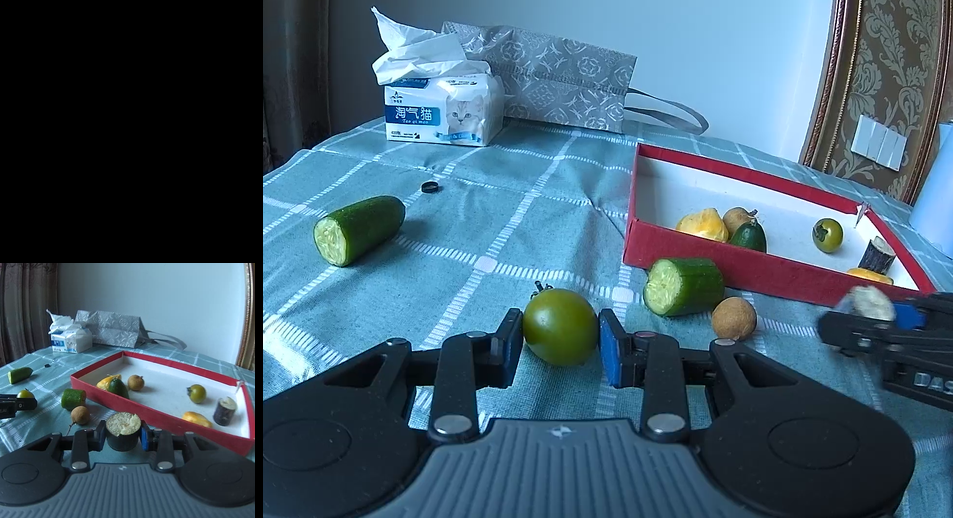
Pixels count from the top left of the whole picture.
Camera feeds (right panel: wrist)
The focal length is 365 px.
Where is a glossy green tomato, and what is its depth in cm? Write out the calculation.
Position in the image: (561, 327)
Endpoints: (550, 364), (571, 290)
Apparent size = sqrt((571 - 550)**2 + (364 - 290)**2) = 77 px
Real size ~ 3.2 cm
Depth = focal length * real size / apparent size = 365 * 3.2 / 77 = 15.2 cm
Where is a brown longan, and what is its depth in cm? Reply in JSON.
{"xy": [735, 318], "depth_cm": 18.1}
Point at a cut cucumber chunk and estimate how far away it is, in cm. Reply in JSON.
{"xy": [683, 293], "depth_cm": 19.0}
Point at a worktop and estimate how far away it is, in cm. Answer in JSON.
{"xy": [477, 217], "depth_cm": 27.7}
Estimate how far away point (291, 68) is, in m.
0.625
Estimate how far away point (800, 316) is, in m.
0.214
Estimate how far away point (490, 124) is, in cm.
41.8
